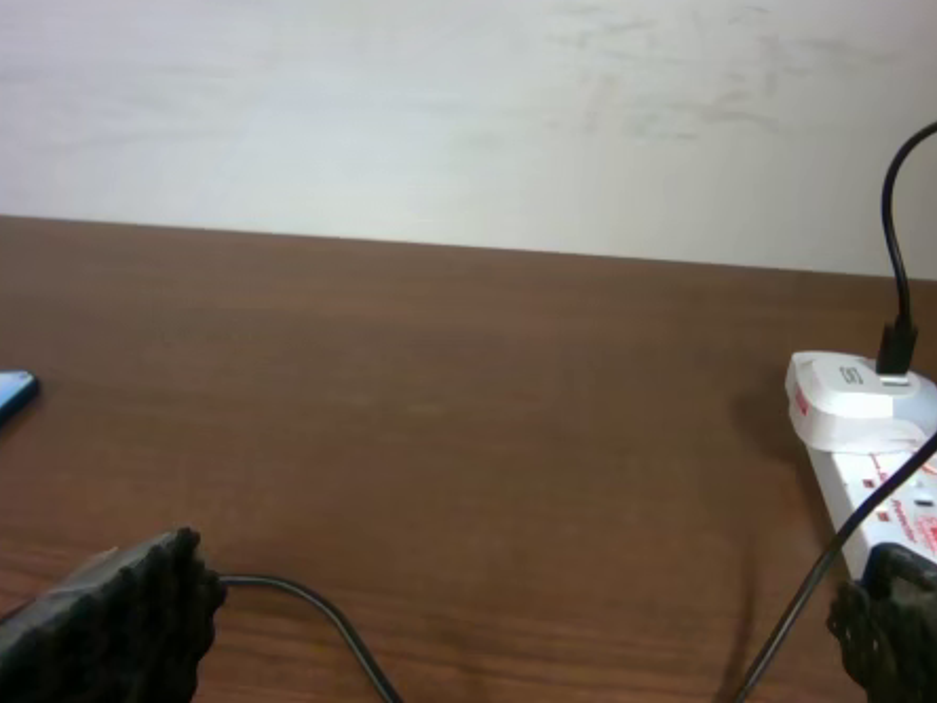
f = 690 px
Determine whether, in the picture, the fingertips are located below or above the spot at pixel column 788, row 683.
In the picture, the fingertips are above the spot at pixel column 788, row 683.
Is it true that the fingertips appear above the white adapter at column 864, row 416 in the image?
No.
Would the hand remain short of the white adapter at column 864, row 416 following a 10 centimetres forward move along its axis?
Yes
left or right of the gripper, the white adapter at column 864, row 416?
From what I can see, right.
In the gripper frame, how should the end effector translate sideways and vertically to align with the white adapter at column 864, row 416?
Shift 16.2 centimetres right and 11.4 centimetres down.
